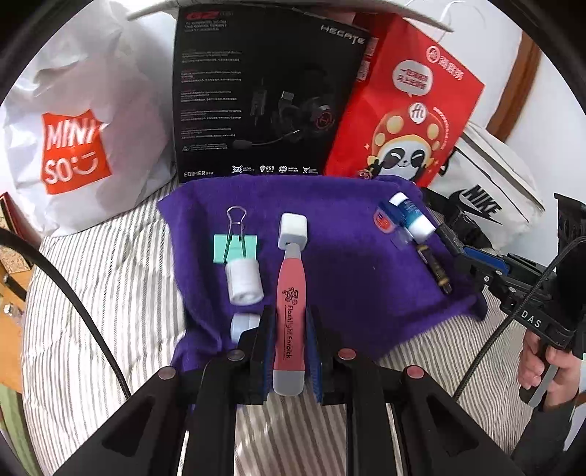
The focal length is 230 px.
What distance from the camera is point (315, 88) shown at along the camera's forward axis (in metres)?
0.206

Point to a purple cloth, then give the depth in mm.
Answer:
(341, 278), 227 mm

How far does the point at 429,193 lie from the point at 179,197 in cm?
40.9

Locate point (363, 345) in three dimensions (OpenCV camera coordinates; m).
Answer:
(0.068, 0.084, 0.188)

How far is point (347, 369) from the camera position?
0.071 metres

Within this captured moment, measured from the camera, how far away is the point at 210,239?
8.56 inches

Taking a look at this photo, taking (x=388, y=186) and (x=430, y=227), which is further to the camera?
(x=388, y=186)

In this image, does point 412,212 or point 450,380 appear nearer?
point 450,380

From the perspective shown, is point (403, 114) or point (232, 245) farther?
point (403, 114)

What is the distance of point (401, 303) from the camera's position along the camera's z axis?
223 millimetres

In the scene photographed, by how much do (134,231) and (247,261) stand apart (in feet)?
0.495

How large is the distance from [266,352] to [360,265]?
0.606 ft

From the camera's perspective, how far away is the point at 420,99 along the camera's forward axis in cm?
21.7

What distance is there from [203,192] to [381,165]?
0.820 ft

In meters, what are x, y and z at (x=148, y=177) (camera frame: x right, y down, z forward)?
(-0.171, -0.093, 0.223)

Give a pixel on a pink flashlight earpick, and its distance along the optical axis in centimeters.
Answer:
(291, 311), 11.8 centimeters

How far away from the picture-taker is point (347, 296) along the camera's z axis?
0.216 m

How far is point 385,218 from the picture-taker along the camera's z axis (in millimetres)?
271

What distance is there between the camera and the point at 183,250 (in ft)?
0.574
